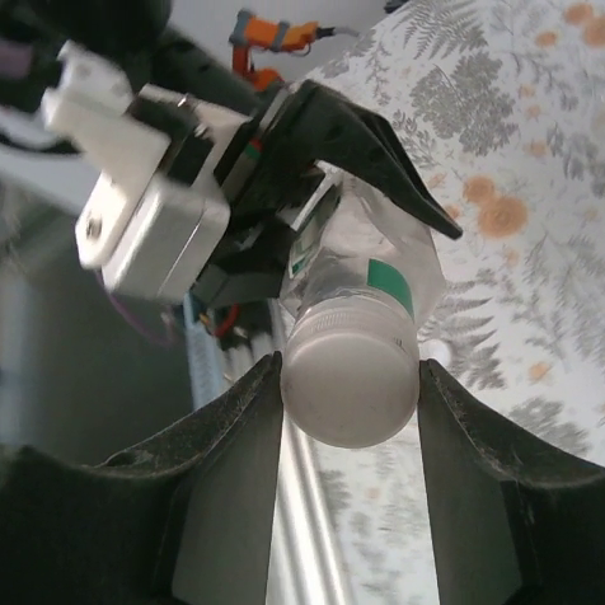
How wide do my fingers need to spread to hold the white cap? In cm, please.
3.7 cm wide.
